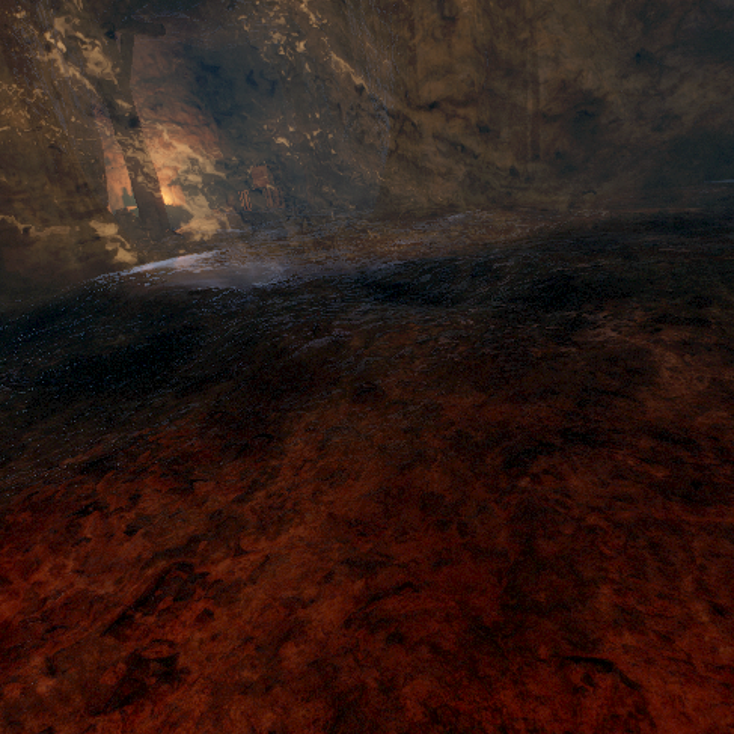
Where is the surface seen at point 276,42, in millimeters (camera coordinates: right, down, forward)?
(-2605, -9463, 14081)

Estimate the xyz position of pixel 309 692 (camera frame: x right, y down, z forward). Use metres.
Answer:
(-0.11, 0.64, 0.96)

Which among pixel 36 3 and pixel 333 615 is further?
pixel 36 3

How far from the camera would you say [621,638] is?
3.07 feet

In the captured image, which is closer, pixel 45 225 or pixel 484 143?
pixel 45 225

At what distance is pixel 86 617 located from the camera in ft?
3.99

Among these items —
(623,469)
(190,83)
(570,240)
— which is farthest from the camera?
(190,83)

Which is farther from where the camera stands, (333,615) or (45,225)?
(45,225)

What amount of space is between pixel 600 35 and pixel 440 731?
10.2 meters

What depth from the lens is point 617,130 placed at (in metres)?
7.96

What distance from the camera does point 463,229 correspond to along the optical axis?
6.26m

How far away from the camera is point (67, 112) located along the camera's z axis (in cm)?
766

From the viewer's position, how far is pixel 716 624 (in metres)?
0.93

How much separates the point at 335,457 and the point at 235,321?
2.02 meters

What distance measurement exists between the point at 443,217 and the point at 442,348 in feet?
19.0

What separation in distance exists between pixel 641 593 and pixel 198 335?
308 centimetres

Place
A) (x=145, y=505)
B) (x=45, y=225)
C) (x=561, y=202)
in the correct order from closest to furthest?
(x=145, y=505), (x=45, y=225), (x=561, y=202)

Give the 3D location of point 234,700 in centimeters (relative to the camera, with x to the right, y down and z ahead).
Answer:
(-26, 66, 97)

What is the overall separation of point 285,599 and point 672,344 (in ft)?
5.81

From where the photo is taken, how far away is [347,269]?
192 inches

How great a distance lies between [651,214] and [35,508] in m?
5.75

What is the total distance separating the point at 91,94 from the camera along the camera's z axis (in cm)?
950

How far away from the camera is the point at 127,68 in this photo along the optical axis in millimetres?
10182
